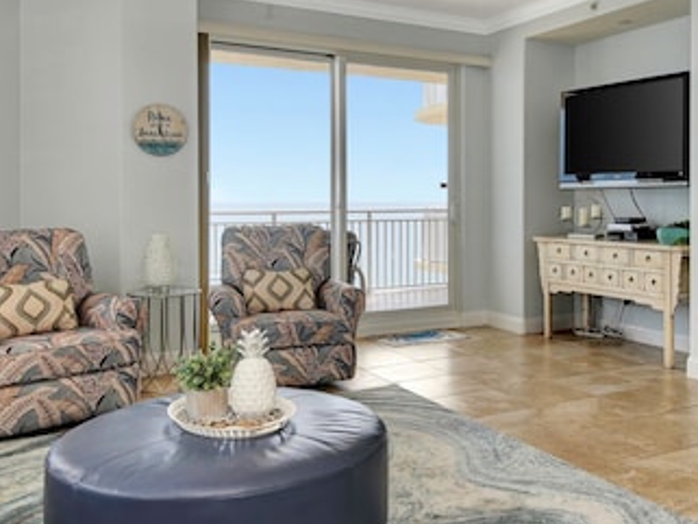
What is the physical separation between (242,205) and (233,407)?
3997 millimetres

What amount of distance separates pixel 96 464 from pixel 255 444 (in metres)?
0.44

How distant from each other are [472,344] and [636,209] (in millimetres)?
1750

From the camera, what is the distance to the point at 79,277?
4.51 meters

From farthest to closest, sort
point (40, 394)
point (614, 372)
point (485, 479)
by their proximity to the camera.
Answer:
point (614, 372)
point (40, 394)
point (485, 479)

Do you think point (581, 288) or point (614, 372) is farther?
point (581, 288)

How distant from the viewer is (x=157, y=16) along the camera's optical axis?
16.8 ft

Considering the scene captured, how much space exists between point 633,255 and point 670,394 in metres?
1.23

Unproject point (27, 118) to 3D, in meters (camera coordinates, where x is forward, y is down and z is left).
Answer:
(5.20, -0.95, 2.09)

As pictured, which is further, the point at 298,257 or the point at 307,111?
the point at 307,111

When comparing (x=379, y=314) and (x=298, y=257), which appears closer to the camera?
(x=298, y=257)

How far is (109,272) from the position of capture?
5.15 m

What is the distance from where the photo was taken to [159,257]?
487 cm

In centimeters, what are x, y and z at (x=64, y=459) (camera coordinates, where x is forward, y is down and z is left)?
(231, 57, 81)

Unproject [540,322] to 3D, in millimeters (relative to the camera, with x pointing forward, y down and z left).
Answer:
(6497, 543, -1717)

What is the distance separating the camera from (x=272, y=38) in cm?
582

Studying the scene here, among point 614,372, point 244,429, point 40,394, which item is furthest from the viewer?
point 614,372

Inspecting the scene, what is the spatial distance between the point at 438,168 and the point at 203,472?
198 inches

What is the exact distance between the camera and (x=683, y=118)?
4.92 meters

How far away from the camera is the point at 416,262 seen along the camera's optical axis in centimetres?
699

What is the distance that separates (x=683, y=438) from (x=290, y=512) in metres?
2.26

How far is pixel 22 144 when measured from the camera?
5.21 metres

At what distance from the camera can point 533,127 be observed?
250 inches
